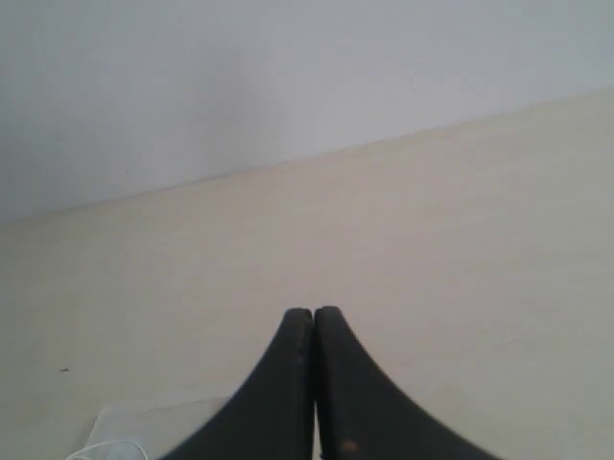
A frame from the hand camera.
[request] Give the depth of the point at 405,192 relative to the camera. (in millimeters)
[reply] Looks like 561 millimeters.
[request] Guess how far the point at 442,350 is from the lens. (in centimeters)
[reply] 34.8 centimeters from the camera.
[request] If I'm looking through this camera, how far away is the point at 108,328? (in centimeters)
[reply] It's about 48.3 centimeters away.
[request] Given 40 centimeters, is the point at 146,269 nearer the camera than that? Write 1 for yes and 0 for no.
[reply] 0
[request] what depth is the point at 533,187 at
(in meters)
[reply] 0.499 meters or so.
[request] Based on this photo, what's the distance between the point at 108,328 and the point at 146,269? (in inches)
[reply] My estimate is 3.7 inches.
